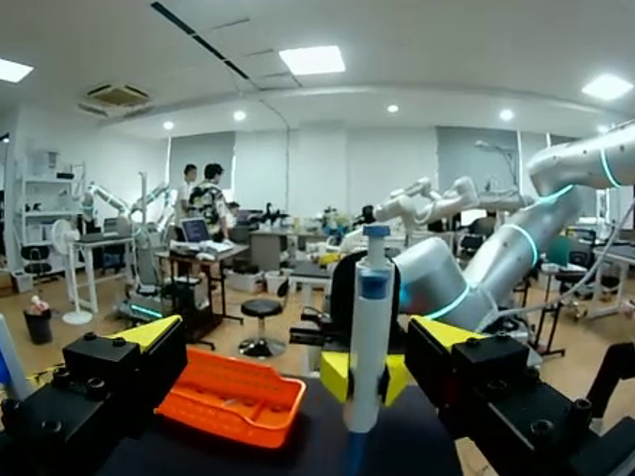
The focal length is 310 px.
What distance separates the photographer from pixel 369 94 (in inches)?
142.62

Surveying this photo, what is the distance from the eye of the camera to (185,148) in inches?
210.97

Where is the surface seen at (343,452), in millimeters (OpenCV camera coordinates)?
(50, 358, 420)

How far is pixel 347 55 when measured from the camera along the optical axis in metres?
2.684

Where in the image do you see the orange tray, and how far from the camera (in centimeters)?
(237, 394), 56.0 centimeters

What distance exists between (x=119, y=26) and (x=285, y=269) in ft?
11.098

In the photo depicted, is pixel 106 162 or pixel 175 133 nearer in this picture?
pixel 106 162

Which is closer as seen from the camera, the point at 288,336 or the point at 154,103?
the point at 288,336

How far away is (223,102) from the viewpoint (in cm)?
371.1

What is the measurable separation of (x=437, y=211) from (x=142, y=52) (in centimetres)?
289.9

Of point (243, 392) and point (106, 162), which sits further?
point (106, 162)

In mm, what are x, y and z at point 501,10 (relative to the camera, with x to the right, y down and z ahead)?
(1474, -1672, 1548)

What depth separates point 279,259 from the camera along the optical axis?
4049 millimetres

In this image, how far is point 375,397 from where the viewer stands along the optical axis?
0.178 m

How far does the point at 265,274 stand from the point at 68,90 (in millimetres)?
3639

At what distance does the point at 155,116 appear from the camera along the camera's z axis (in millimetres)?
4017

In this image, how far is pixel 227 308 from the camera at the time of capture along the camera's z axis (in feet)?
10.295

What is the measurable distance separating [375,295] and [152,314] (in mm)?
2694

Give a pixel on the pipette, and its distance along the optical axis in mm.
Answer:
[366, 316], 178 mm
